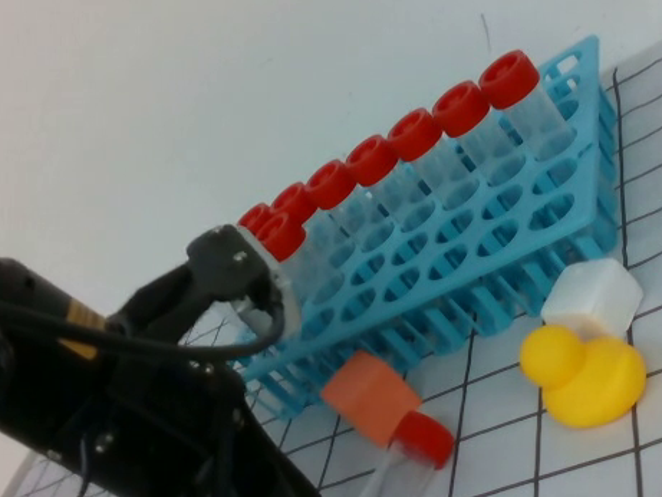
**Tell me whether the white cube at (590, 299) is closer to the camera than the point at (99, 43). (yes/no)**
yes

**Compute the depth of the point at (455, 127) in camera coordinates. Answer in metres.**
It's 0.458m away.

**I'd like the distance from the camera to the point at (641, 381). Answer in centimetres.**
Somewhere near 35.5cm.

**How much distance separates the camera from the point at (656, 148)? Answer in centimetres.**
About 48.6cm from the camera.

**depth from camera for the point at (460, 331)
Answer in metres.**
Roughly 0.469m from the viewpoint.

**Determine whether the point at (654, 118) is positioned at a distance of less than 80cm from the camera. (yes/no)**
yes

